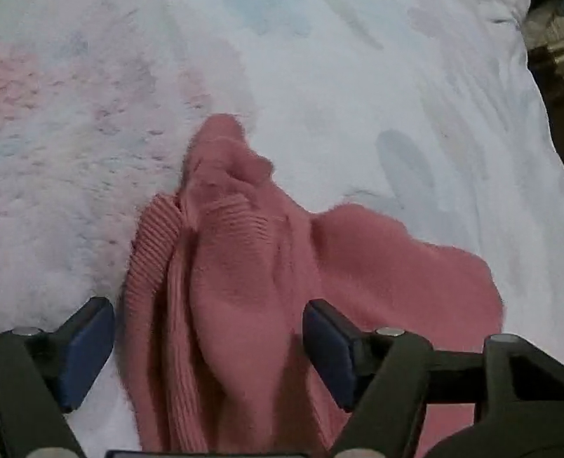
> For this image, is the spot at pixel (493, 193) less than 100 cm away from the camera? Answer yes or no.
yes
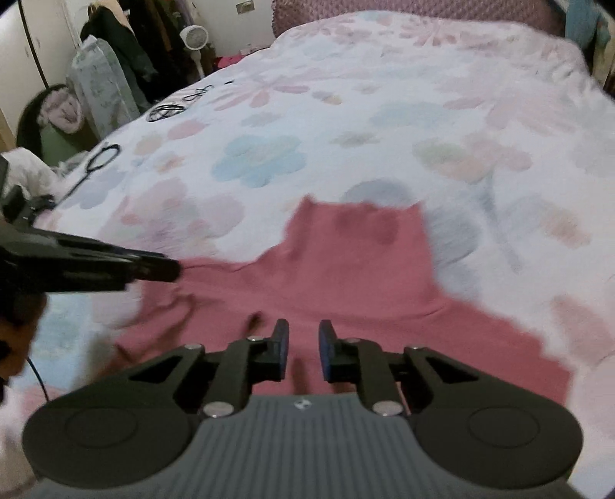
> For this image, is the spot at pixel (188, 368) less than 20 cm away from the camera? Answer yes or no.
yes
